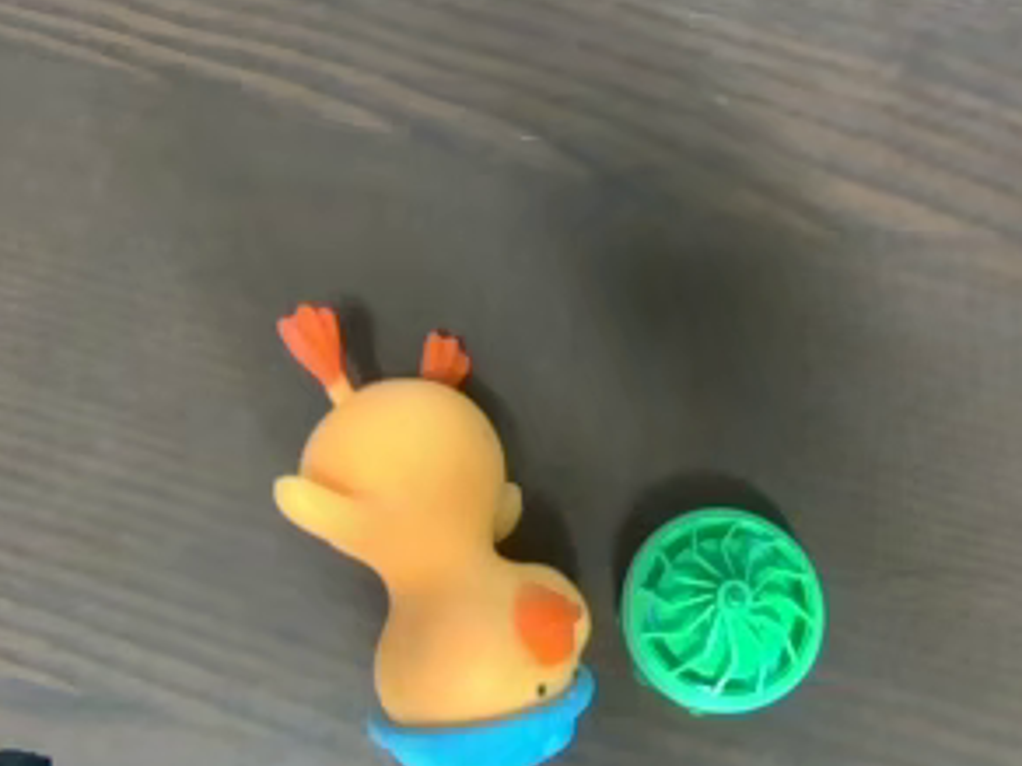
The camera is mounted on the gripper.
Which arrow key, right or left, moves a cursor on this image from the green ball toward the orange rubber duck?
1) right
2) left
2
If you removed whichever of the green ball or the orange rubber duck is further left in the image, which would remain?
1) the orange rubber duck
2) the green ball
2
